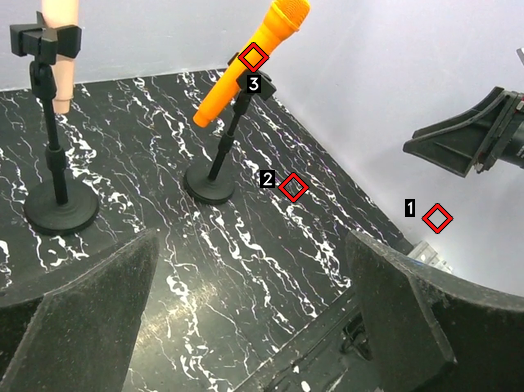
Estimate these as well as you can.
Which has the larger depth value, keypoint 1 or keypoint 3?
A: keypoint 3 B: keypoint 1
B
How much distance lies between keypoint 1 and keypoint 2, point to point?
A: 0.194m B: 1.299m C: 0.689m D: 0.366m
D
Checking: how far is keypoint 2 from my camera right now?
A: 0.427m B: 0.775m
B
